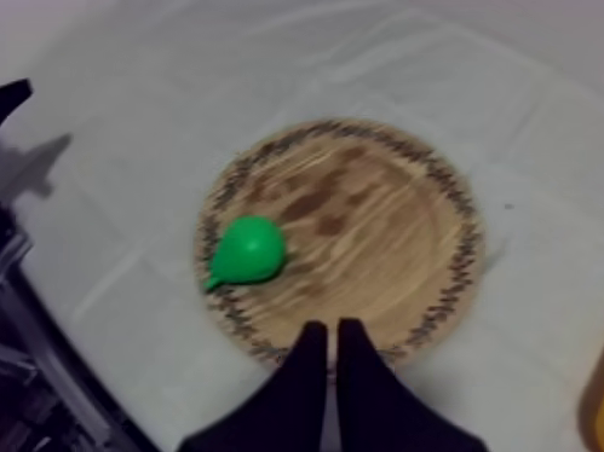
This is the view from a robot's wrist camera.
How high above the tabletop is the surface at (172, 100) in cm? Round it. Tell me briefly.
Measured up from the tabletop, the surface at (172, 100) is at 0 cm.

